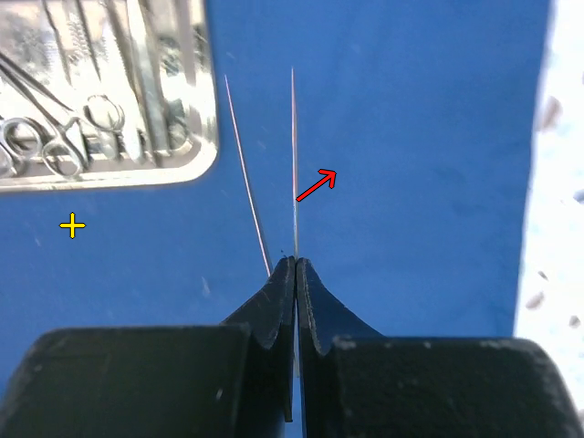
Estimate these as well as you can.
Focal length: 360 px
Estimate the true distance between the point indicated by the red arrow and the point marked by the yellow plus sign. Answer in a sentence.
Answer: The segment joining the point indicated by the red arrow and the point marked by the yellow plus sign has a length of 8.2 inches.
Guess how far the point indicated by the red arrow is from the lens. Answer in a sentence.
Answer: The distance between the lens and the point indicated by the red arrow is 11.1 inches.
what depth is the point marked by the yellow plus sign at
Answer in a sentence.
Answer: The depth of the point marked by the yellow plus sign is 11.0 inches.
